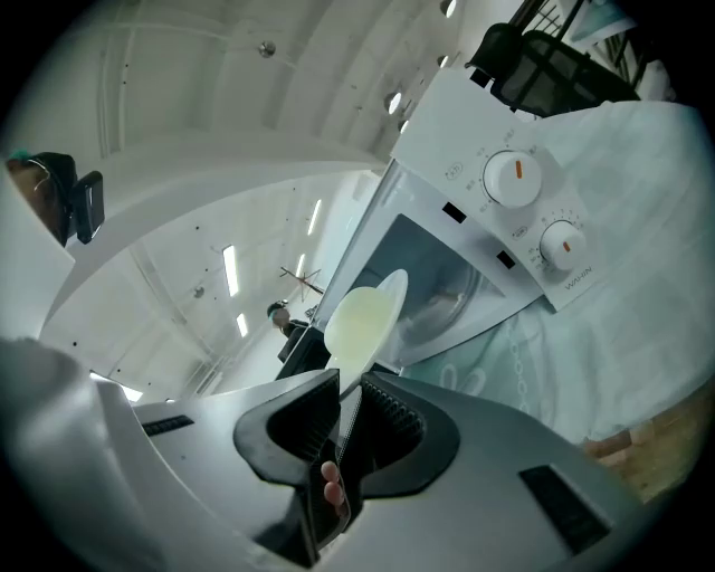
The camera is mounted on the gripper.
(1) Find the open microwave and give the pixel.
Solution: (497, 207)
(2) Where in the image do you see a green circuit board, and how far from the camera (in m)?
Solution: I can't tell, because I don't see any green circuit board.
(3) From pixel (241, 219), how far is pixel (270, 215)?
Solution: 0.824 m
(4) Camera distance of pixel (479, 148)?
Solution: 0.080 m
